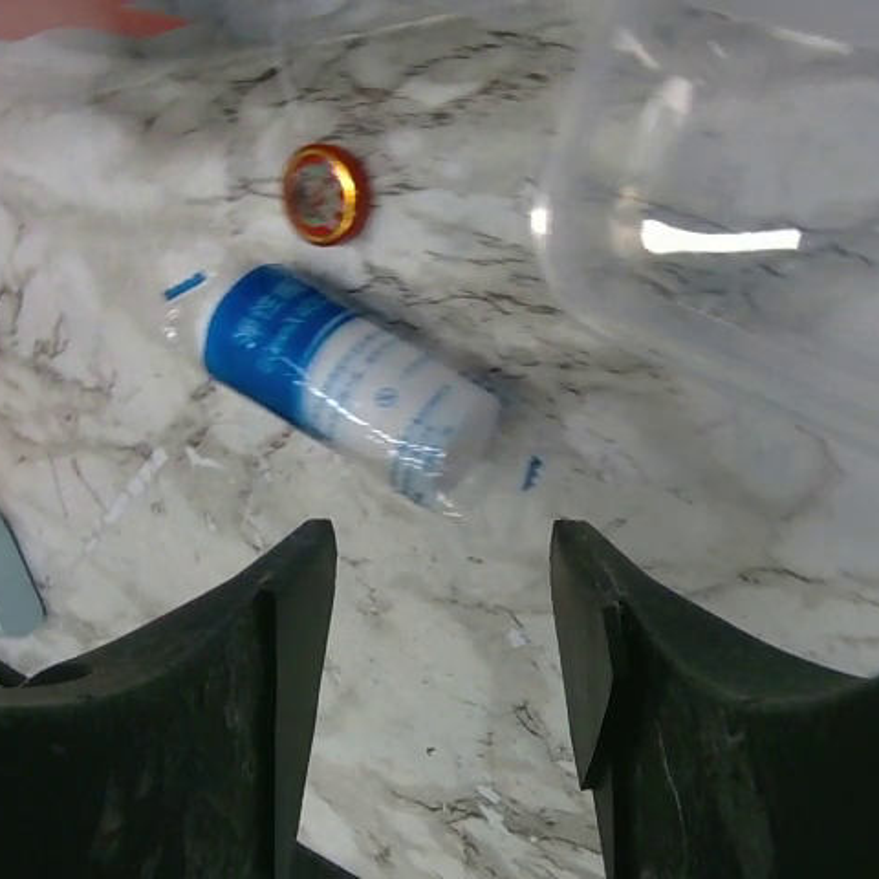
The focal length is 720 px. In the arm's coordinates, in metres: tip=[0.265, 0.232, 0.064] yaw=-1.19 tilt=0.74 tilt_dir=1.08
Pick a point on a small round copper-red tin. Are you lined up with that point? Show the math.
Small round copper-red tin: pixel (323, 184)
Where the gripper would land if lowered vertically: (542, 457)
Error right in the image ≈ -0.059 m
Error up in the image ≈ 0.069 m
Image right, in the arm's axes = (cos(yaw), sin(yaw)) = (cos(-1.19), sin(-1.19)) = (0.372, -0.928)
Image up, in the arm's axes = (-sin(yaw), cos(yaw)) = (0.928, 0.372)
Move = error right * image right + error up * image up = -0.059 * (0.372, -0.928) + 0.069 * (0.928, 0.372) = (0.042, 0.080) m
Goal = tip + move = (0.265, 0.232) + (0.042, 0.080) = (0.307, 0.312) m
Length of the move = sqrt(0.042^2 + 0.080^2) = 0.090 m
Lined up (within 0.02 m)? 0.090 >= 0.02, so no
